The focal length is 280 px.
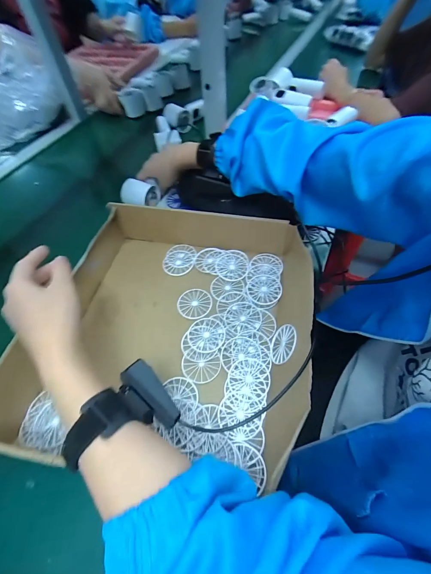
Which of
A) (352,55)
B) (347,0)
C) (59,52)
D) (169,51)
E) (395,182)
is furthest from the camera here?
(347,0)

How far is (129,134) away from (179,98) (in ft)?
0.811

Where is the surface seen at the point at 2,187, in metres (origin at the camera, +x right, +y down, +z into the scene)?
(-0.550, -0.257, 0.735)

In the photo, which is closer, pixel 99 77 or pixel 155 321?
pixel 155 321

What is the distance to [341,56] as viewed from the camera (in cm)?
108.4

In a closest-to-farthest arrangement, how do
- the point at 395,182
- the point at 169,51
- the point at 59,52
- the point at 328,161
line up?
the point at 395,182 → the point at 328,161 → the point at 59,52 → the point at 169,51

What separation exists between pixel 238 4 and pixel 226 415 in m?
2.290

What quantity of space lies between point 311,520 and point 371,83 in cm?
121.3

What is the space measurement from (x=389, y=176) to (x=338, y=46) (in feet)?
3.920

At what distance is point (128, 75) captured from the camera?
1025 millimetres

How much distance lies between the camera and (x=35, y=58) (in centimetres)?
73.1

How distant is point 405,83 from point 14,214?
1238 millimetres

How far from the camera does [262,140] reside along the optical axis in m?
0.372

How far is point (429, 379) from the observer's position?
0.841 feet

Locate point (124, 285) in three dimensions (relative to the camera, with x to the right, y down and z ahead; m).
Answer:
(-0.151, -0.002, 0.471)

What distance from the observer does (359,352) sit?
1.533 ft

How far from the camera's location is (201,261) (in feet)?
1.540

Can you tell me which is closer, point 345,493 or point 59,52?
point 345,493

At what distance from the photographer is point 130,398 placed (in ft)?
0.849

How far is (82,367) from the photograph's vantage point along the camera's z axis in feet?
0.838

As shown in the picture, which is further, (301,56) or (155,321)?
(301,56)

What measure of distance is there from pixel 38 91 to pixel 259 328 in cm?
89.5

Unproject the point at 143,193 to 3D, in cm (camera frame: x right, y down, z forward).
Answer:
(-13.7, -17.8, 54.2)
